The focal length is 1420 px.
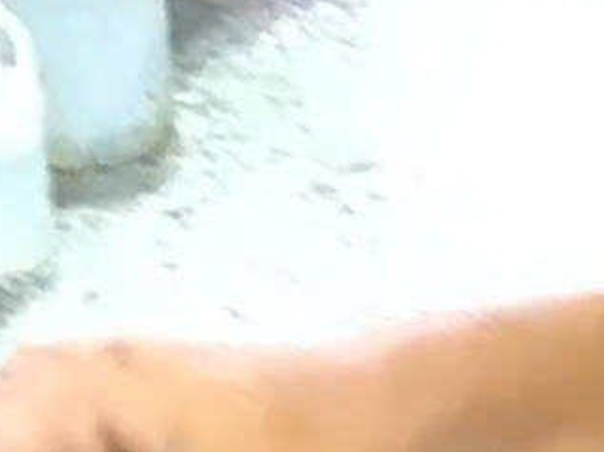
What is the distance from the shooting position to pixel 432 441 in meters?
0.30

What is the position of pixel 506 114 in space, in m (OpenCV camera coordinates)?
(0.215, -0.117, 1.481)

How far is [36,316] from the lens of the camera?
45.70 inches

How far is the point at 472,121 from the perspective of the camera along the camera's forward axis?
147.2 centimetres

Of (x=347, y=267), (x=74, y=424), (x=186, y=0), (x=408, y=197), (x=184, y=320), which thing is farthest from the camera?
(x=186, y=0)

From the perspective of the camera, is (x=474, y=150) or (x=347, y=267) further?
(x=474, y=150)

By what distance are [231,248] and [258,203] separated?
0.08 meters

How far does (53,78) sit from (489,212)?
0.45 m

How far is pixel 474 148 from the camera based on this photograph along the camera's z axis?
4.788 feet

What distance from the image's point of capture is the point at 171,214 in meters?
1.30

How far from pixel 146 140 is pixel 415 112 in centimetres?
28.2

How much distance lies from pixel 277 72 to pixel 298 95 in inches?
1.91

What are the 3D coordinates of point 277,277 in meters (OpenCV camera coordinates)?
(-0.021, 0.045, 1.254)

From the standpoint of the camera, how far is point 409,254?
1.31 metres

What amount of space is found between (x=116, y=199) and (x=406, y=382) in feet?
3.40

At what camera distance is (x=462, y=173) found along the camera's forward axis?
144.6cm

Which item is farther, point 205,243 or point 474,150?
point 474,150

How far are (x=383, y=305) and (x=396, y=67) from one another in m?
0.33

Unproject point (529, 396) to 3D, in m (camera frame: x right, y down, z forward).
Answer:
(0.050, 0.038, 0.309)

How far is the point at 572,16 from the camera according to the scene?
5.249 feet

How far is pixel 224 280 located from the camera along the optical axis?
1219 millimetres

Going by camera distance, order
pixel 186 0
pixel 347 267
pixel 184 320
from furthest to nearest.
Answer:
pixel 186 0
pixel 347 267
pixel 184 320
